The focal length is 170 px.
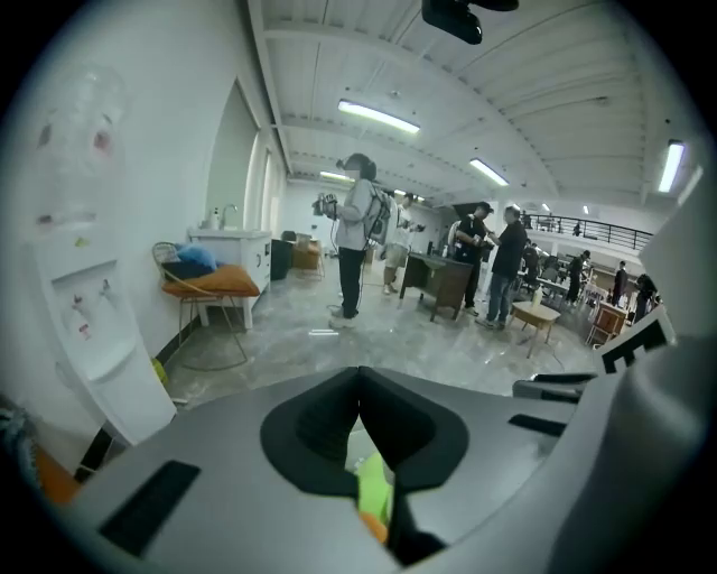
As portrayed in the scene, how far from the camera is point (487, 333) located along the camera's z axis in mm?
1857

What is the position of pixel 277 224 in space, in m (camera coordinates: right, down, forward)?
(-2.318, -1.706, 4.580)

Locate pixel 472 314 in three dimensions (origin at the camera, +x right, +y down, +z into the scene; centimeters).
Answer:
(190.9, 52.1, 247.1)

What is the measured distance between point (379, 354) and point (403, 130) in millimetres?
3833

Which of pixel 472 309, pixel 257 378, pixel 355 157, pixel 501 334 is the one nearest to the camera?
pixel 257 378

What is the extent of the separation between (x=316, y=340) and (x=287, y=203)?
17.035ft

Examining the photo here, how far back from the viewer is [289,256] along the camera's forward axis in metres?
2.92

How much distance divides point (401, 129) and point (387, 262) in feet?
8.69

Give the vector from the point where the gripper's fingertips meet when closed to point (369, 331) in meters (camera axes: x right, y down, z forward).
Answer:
(0.118, 0.433, 1.558)

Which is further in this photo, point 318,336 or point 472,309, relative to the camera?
point 472,309

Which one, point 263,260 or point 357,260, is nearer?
point 357,260

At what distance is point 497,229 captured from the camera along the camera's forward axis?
407.5 centimetres

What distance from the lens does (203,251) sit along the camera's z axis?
860 millimetres

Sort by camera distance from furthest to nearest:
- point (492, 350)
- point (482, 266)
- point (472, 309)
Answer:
point (482, 266) > point (472, 309) > point (492, 350)

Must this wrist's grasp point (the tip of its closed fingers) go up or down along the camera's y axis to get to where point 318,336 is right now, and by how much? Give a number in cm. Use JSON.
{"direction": "down", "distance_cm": 42.5}

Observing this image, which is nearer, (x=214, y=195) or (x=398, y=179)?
(x=214, y=195)

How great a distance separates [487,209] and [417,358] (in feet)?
8.18

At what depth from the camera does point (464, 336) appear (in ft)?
5.72

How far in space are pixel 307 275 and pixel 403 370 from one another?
2.84 meters

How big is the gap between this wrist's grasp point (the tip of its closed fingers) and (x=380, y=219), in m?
1.35

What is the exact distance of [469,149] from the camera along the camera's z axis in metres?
2.56

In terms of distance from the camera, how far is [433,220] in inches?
236.72

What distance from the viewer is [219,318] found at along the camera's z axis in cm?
138.4

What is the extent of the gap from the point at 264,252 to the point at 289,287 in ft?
2.86

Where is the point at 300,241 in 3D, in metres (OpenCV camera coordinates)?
(-1.355, -1.009, 3.968)

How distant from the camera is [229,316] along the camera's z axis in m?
1.47

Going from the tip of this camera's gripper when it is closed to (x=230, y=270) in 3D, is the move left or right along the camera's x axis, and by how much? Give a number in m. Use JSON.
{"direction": "left", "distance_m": 0.840}
